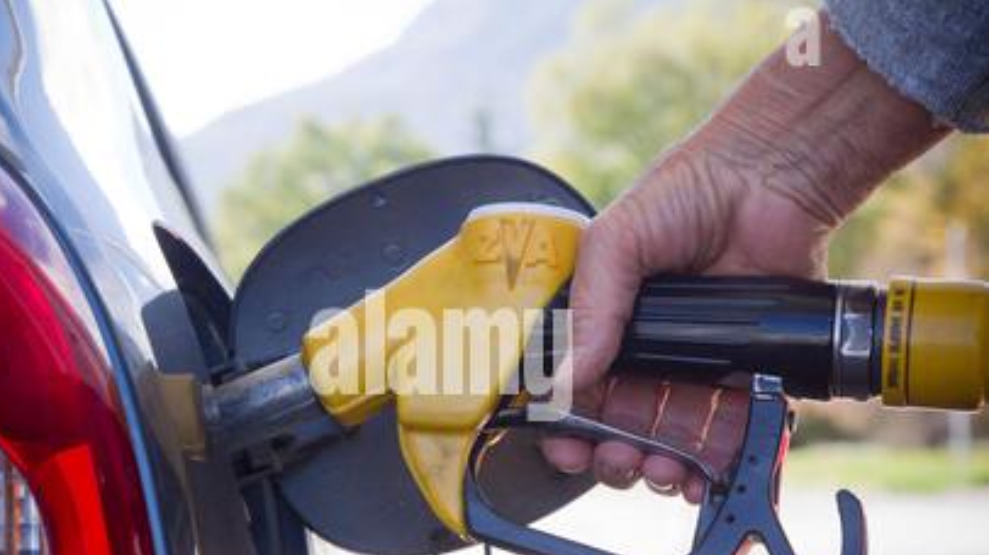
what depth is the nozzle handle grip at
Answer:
113.7 cm
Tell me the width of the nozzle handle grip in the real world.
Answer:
4.9 cm
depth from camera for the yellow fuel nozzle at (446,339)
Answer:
114.8 cm
